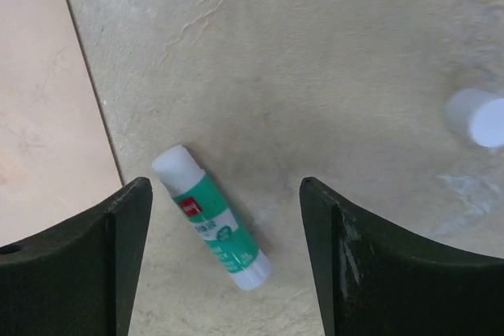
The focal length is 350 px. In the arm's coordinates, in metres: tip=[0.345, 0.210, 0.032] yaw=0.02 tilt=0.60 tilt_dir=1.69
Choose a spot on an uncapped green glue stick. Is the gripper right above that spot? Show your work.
Uncapped green glue stick: at (212, 219)
Where the gripper would land: (227, 197)
Offset right in the image ≈ -0.006 m
Offset up in the image ≈ -0.007 m
Image right, in the arm's axes = (cos(yaw), sin(yaw)) = (cos(0.02), sin(0.02)) = (1.000, 0.020)
Image up, in the arm's axes = (-sin(yaw), cos(yaw)) = (-0.020, 1.000)
Move = offset right · image right + offset up · image up = -0.006 · (1.000, 0.020) + (-0.007) · (-0.020, 1.000) = (-0.006, -0.007) m
Target = tip + move = (0.345, 0.210) + (-0.006, -0.007) = (0.339, 0.203) m
Length of the move = √((-0.006)² + (-0.007)²) = 0.009 m
Lined up (within 0.02 m)? 0.009 < 0.02, so yes
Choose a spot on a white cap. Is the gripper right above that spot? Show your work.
White cap: at (486, 118)
Where the gripper would land: (227, 197)
Offset right in the image ≈ 0.100 m
Offset up in the image ≈ 0.040 m
Image right, in the arm's axes = (cos(yaw), sin(yaw)) = (cos(0.02), sin(0.02)) = (1.000, 0.020)
Image up, in the arm's axes = (-sin(yaw), cos(yaw)) = (-0.020, 1.000)
Move = offset right · image right + offset up · image up = 0.100 · (1.000, 0.020) + 0.040 · (-0.020, 1.000) = (0.099, 0.042) m
Target = tip + move = (0.345, 0.210) + (0.099, 0.042) = (0.444, 0.252) m
Length of the move = √(0.099² + 0.042²) = 0.108 m
Lined up (within 0.02 m)? 0.108 ≥ 0.02, so no
